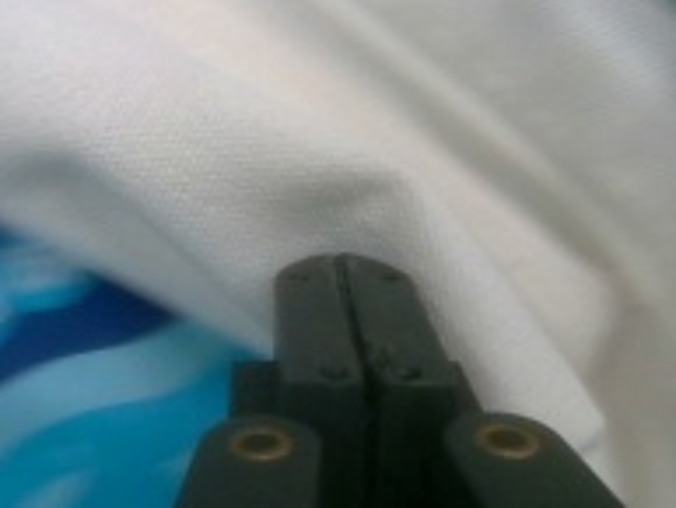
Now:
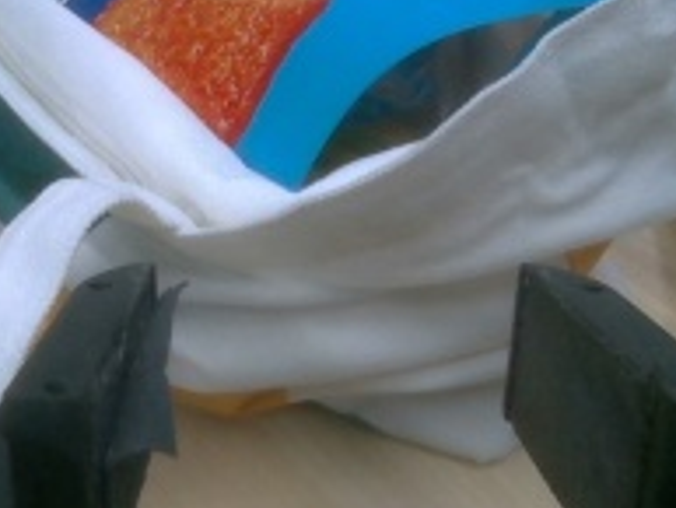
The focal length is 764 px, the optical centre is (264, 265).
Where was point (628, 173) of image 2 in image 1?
out of view
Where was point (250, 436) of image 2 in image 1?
out of view
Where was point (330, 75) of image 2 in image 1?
out of view
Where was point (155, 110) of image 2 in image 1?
out of view
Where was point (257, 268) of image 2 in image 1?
out of view
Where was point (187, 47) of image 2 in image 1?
out of view
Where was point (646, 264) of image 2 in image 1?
out of view
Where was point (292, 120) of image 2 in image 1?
out of view
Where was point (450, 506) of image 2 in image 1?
out of view
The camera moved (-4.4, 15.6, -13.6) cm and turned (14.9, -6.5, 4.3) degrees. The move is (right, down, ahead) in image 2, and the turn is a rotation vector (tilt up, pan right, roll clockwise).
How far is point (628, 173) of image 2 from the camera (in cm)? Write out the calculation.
Match in image 1: out of view, so can't triangulate
Depth ≈ 15.8 cm
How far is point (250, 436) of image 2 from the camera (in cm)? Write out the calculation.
Match in image 1: out of view, so can't triangulate
Depth ≈ 22.4 cm
